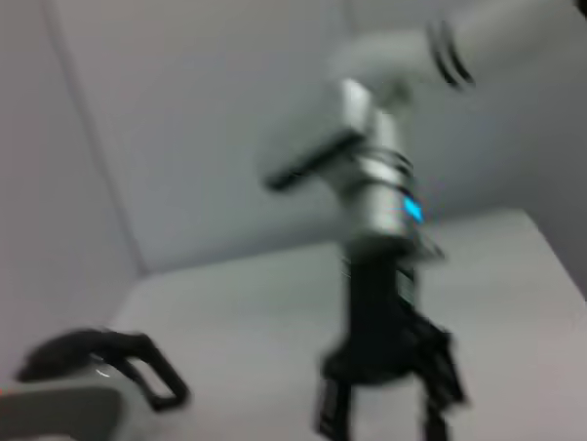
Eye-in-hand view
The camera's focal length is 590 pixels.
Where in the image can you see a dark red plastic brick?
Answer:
Dark red plastic brick not found
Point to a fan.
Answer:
Not found
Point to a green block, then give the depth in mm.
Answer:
Not in this picture
Depth of the spot at (310, 15) minus depth of the spot at (551, 400), in mm? Just the number.
Answer:
276
How far away from the viewer does the plain pale grey wall at (173, 117) sit, in mm? Just the number.
Answer:
854
